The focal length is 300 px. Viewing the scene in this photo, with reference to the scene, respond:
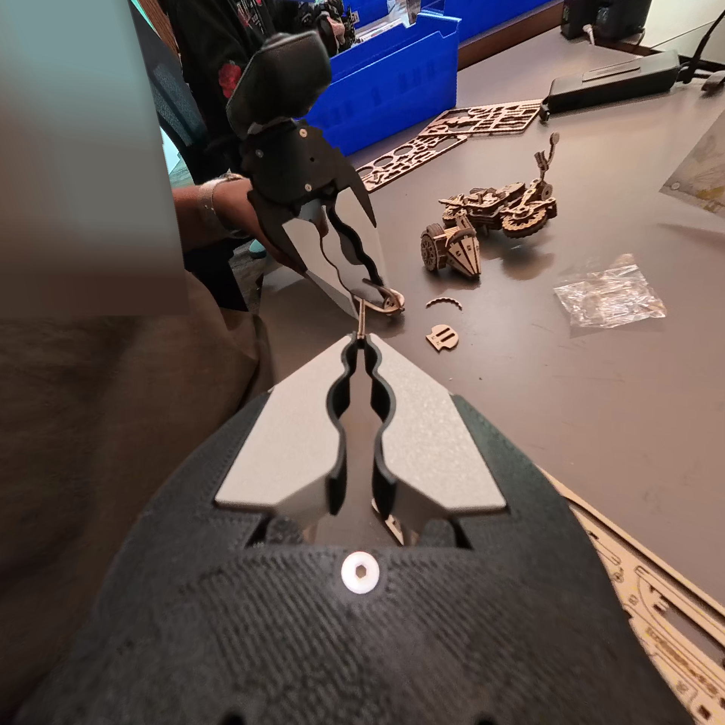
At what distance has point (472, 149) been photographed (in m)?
0.429

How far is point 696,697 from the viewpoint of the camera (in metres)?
0.119

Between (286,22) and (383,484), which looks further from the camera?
(286,22)

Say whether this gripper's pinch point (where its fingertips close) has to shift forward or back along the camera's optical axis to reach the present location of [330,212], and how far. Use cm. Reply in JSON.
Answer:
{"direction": "forward", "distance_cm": 11.5}

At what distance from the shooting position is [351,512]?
7.93 inches

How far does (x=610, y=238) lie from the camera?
0.866 ft

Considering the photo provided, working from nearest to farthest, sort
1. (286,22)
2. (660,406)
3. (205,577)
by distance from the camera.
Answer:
(205,577)
(660,406)
(286,22)

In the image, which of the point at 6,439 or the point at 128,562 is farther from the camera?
the point at 6,439

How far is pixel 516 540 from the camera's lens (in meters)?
0.058

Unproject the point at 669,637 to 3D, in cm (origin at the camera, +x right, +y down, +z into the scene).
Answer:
(13.1, 11.7, 12.9)

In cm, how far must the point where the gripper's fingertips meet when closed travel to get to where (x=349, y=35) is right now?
126.2

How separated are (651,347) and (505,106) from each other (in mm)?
461

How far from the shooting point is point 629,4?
0.446 m

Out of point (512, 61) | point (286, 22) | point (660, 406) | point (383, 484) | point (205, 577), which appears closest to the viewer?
point (205, 577)

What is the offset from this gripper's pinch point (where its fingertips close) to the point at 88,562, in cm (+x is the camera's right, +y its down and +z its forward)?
(-14.2, 11.8, 0.4)

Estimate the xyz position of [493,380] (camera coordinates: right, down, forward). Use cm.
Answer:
(9.6, 1.3, 22.4)

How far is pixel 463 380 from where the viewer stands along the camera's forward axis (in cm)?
23.1

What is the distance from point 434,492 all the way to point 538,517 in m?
0.021

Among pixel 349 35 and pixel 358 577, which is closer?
pixel 358 577

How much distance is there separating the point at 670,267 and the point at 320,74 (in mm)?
278

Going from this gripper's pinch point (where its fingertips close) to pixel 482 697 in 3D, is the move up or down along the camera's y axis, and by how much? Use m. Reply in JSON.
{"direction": "down", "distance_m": 0.057}

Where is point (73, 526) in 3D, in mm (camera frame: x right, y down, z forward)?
(-148, 84, 156)

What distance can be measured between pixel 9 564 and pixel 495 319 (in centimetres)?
31.8

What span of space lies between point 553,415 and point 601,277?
131mm

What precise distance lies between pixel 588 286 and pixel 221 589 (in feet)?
0.975

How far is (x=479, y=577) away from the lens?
49mm

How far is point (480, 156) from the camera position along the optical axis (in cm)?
40.9
